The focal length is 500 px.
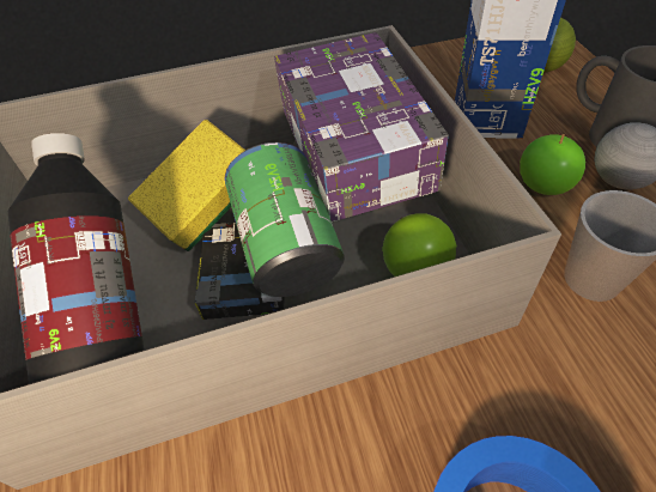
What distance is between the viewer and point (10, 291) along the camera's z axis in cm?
42.1

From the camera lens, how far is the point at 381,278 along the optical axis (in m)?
0.457

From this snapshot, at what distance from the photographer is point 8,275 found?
42.6 cm

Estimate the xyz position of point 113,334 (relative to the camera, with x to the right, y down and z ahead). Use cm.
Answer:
(-12.7, 5.3, 30.3)

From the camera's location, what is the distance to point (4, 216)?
1.466 ft

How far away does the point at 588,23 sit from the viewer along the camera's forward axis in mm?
1899

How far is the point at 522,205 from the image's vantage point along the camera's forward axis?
1.174 ft

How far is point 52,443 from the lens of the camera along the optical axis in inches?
12.97

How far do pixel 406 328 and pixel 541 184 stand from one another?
0.763ft

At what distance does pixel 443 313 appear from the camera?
362 mm

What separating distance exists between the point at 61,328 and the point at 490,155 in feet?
1.033

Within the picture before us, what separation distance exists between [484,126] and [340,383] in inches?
13.39

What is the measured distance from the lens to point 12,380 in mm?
388

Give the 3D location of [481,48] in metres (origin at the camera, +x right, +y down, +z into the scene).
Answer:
(0.154, -0.196, 0.492)

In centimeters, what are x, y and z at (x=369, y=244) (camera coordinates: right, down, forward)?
(4.1, -0.1, 48.2)
